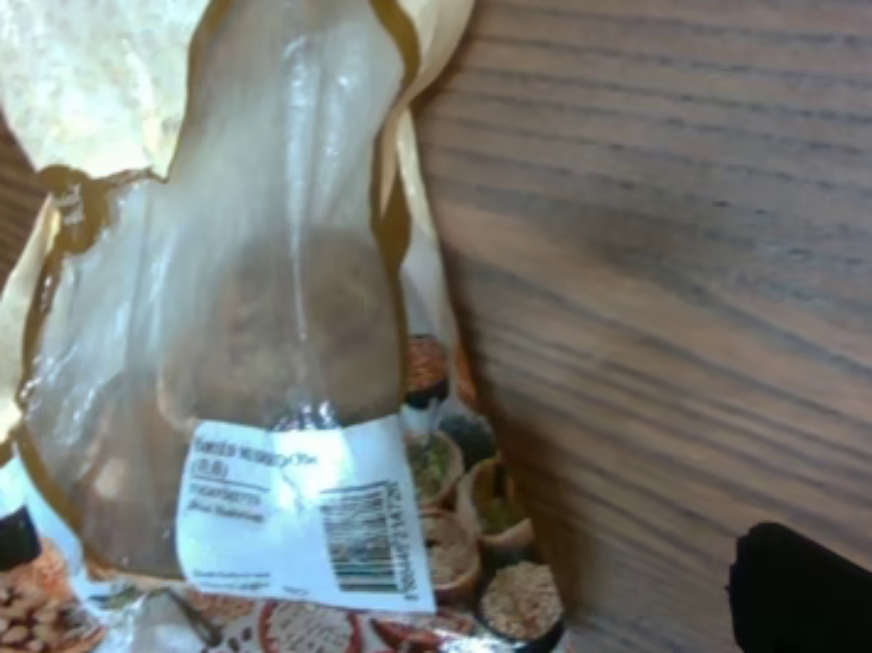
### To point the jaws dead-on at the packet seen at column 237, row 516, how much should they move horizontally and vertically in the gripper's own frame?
2.2 centimetres to the left and 3.3 centimetres down

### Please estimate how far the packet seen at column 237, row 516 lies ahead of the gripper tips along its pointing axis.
4.4 centimetres

